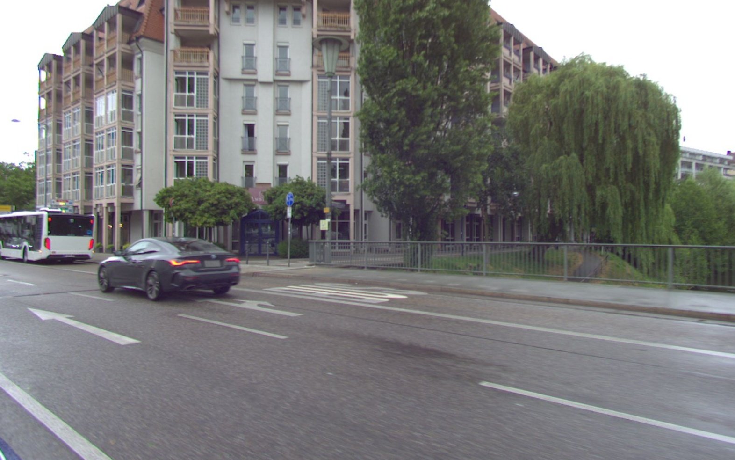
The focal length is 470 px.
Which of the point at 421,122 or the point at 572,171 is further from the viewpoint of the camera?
the point at 572,171

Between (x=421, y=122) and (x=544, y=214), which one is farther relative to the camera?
(x=544, y=214)

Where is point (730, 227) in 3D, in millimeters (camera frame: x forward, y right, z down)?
(59870, 46488, -333)

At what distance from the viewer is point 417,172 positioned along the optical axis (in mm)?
21179

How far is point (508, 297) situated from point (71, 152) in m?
42.9

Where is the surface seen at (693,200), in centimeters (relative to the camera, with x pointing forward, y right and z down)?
(5414, 3778, -339)

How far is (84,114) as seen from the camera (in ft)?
130

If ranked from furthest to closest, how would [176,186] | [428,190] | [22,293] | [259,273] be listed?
[176,186]
[428,190]
[22,293]
[259,273]

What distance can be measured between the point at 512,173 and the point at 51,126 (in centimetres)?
4291

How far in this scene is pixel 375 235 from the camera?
36907 mm

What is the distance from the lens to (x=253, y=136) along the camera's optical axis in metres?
38.3

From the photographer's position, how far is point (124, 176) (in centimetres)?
3707

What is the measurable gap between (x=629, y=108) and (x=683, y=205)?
31.6 metres

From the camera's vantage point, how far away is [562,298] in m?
9.98

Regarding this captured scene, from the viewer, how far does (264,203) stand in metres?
31.3

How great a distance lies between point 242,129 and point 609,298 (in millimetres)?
28028

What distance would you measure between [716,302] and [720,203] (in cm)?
6291

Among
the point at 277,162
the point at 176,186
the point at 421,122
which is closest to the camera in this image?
the point at 421,122

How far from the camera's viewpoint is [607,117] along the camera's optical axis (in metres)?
30.5

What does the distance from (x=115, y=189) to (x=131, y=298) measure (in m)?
27.5

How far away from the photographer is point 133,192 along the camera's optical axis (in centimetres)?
3551

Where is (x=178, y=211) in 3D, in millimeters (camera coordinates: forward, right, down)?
(26786, -10853, -1022)

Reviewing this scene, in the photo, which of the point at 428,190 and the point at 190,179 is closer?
the point at 428,190
